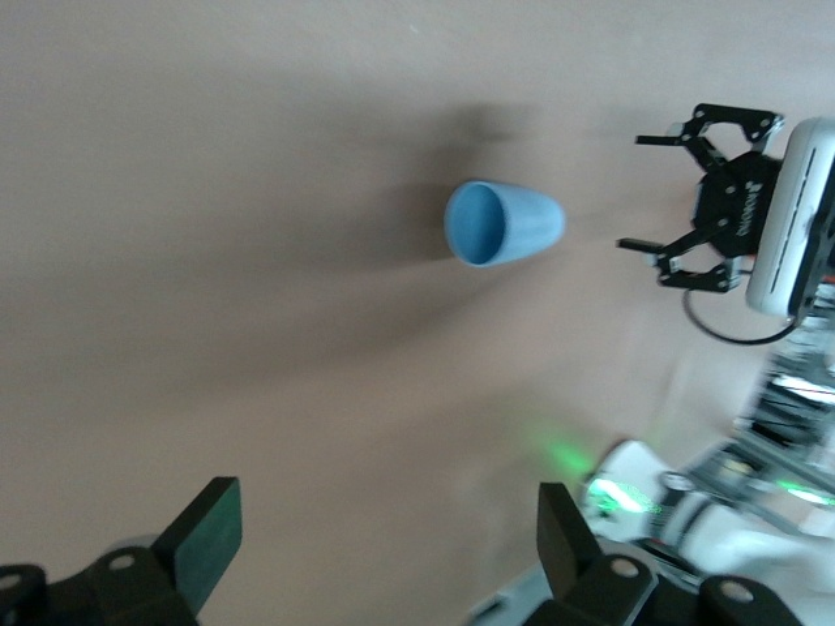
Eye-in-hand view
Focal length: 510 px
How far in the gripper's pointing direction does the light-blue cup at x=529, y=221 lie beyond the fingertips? 31.0 cm
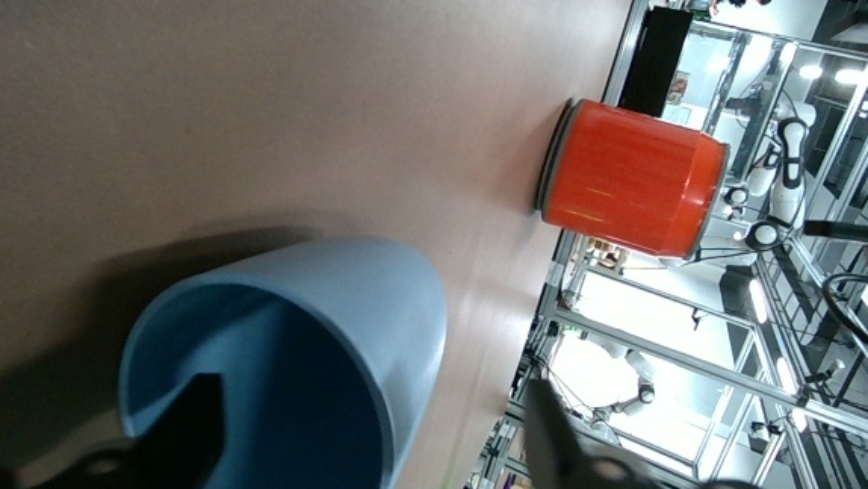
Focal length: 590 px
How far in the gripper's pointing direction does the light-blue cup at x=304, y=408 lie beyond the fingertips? 3.0 cm
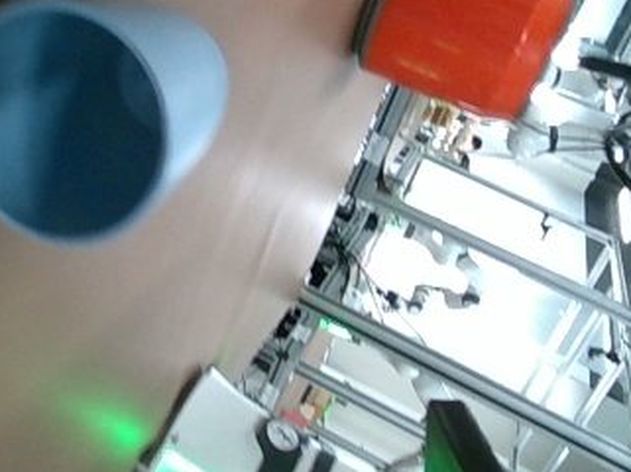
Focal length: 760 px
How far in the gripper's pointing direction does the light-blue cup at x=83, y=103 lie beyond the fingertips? 14.3 cm
